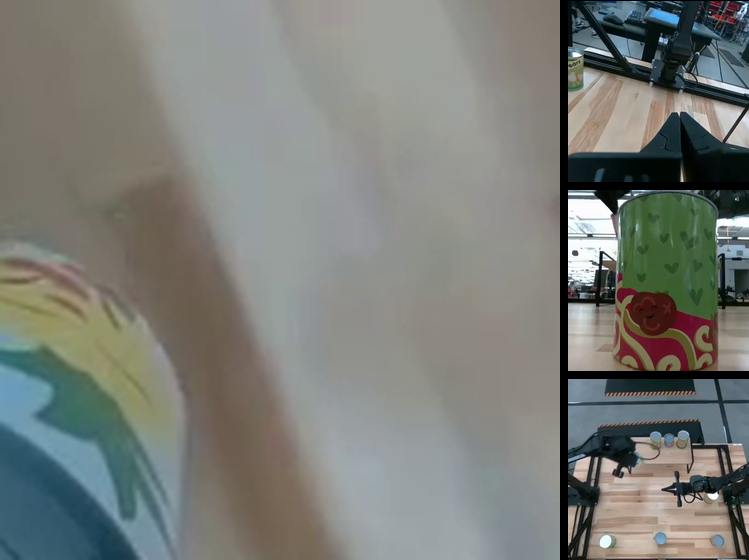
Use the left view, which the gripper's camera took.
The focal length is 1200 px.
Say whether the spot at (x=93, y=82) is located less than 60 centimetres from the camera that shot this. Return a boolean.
True
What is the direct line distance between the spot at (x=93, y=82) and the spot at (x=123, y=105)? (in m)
0.013 metres.
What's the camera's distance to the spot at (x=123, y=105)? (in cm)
39.7 centimetres.
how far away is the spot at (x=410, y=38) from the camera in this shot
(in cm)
38.3 centimetres.
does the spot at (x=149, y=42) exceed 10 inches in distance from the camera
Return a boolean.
True
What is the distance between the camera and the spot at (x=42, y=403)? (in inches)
4.3 inches.
